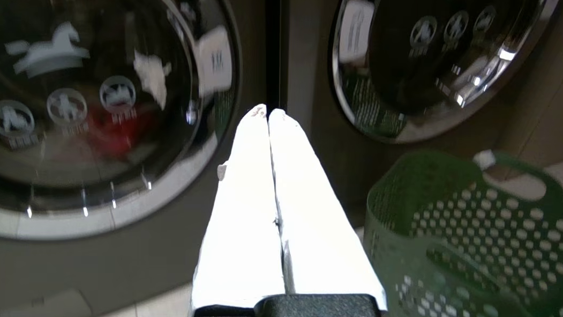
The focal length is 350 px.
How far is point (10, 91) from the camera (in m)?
0.48
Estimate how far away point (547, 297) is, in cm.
67.4
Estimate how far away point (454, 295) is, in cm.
55.3
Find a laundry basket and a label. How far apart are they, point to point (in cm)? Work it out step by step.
Laundry basket: at (472, 246), depth ~ 77.4 cm
Label: at (357, 17), depth ~ 56.4 cm
Difference across the image ~ 54.3 cm
Depth difference = 77.4 - 56.4 = 21.0 cm
Straight-line distance = sqrt(difference across the image**2 + depth difference**2) = sqrt(54.3**2 + 21.0**2) = 58.2 cm
